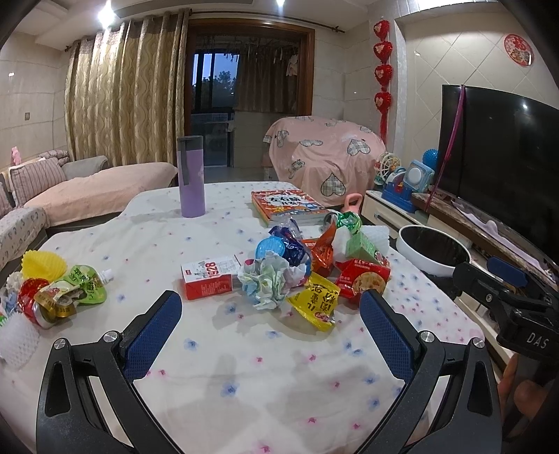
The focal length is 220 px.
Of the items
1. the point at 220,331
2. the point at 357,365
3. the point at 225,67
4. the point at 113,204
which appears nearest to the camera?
the point at 357,365

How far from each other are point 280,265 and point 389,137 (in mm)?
1800

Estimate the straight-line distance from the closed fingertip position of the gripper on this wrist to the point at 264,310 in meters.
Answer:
0.151

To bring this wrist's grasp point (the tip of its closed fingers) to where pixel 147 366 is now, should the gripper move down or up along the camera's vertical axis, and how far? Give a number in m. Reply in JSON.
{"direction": "down", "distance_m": 0.021}

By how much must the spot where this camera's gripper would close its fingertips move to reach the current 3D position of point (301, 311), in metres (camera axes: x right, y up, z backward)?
(0.038, -0.058, -0.098)

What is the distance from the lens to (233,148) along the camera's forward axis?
3.489 meters

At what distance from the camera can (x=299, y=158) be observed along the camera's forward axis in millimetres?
1699

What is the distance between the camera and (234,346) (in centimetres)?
21.0

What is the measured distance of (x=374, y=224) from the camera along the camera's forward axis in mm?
1443

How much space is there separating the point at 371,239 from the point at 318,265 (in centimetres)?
10.9

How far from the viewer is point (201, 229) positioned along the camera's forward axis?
448mm

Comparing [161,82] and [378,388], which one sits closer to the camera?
[378,388]

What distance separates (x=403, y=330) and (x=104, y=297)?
345 millimetres

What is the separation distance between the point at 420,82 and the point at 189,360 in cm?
204.6

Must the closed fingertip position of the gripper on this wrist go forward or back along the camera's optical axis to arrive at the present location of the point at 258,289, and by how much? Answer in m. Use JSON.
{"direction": "forward", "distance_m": 0.116}

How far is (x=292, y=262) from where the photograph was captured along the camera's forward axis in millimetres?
343

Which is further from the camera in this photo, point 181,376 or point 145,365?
point 181,376

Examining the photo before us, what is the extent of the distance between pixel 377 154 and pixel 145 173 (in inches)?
73.26

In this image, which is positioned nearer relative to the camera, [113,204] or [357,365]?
[357,365]

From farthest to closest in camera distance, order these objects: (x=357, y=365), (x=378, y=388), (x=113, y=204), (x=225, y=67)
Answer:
(x=225, y=67) > (x=113, y=204) > (x=357, y=365) > (x=378, y=388)

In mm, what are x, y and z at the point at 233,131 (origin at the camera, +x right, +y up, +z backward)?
(-593, 1654, -3366)

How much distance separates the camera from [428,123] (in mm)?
1147

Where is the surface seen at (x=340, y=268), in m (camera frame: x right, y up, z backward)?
(0.105, -0.057, -0.299)

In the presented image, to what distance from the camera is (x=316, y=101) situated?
2.143 metres

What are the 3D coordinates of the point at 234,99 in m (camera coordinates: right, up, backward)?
(-0.565, 2.194, -3.128)

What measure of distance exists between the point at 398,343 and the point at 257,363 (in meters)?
0.172

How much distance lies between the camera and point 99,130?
165.3 cm
